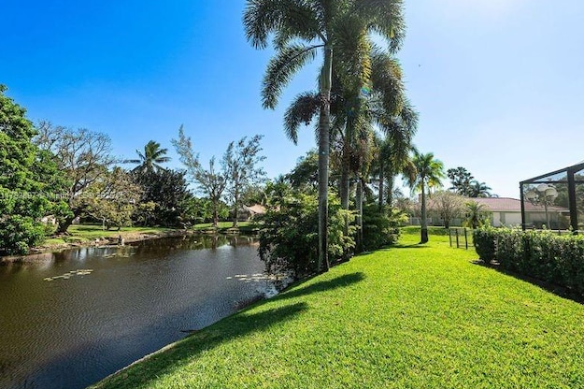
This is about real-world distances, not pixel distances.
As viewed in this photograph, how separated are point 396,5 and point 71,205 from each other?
95.0 feet

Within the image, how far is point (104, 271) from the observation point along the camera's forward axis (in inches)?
544

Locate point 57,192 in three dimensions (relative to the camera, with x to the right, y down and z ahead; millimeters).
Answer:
(-16757, -161, 21209)

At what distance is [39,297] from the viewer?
31.7ft

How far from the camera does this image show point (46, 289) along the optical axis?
10629 millimetres

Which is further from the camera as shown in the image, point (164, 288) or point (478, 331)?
point (164, 288)

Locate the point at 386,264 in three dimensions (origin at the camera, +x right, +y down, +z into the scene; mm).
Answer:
(3327, 2453, 10399)

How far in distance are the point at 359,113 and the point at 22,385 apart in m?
11.9

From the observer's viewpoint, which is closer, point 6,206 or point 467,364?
point 467,364

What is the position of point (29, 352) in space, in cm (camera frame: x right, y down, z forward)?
(-545, 327, 614)

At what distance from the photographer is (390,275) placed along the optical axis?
8518 mm

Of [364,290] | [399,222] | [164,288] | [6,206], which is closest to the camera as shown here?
[364,290]

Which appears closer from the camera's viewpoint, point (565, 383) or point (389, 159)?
point (565, 383)

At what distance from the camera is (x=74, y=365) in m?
5.62

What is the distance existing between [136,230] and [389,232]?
90.1ft

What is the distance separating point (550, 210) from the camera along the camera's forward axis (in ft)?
39.1

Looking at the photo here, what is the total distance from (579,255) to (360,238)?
995cm

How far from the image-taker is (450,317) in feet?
16.5

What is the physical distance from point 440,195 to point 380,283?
1373 inches

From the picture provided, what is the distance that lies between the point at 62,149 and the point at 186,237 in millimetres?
13603

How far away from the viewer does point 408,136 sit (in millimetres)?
14163

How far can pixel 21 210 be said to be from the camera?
16.1m

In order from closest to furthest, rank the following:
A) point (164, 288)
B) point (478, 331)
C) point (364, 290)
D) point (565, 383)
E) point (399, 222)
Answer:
point (565, 383) < point (478, 331) < point (364, 290) < point (164, 288) < point (399, 222)
